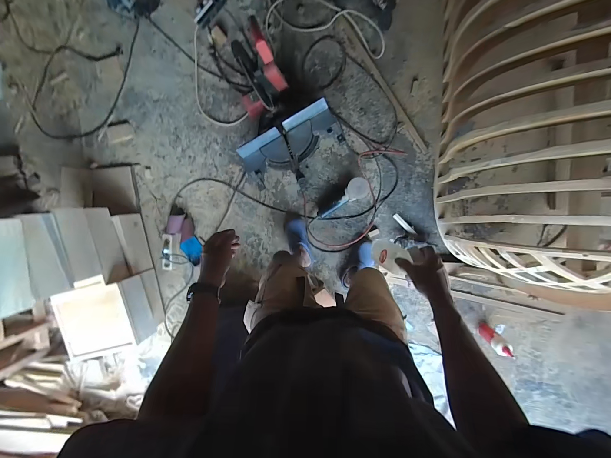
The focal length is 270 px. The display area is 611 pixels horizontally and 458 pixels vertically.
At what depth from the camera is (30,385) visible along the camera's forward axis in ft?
4.547

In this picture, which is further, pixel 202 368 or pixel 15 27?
pixel 15 27

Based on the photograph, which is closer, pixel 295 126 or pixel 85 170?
pixel 295 126

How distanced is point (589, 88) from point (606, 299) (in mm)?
563

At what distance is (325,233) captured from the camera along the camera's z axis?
1367 millimetres

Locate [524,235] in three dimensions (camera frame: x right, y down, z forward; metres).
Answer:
(0.993, 0.029, 1.245)

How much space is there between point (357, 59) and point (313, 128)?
0.408 meters

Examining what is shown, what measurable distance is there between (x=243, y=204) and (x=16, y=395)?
1462mm

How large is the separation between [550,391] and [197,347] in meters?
1.642

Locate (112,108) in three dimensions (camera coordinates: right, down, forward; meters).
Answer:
(-0.980, -0.613, 1.394)

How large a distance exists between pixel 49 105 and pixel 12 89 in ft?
0.654

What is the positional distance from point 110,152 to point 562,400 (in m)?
2.492

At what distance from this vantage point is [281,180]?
1356 millimetres

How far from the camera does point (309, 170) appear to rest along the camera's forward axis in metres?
1.342

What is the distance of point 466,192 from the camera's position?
0.827 m

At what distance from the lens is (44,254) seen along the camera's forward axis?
0.955 meters

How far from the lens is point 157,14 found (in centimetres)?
128.0

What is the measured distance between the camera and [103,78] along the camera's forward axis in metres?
1.361

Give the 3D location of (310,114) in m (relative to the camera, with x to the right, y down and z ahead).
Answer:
(0.021, -0.485, 1.157)

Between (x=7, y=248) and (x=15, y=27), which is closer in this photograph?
(x=7, y=248)

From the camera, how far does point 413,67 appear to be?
1.246 meters

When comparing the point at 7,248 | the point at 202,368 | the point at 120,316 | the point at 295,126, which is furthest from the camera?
the point at 120,316

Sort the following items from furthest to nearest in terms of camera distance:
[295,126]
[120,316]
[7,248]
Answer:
[120,316]
[295,126]
[7,248]
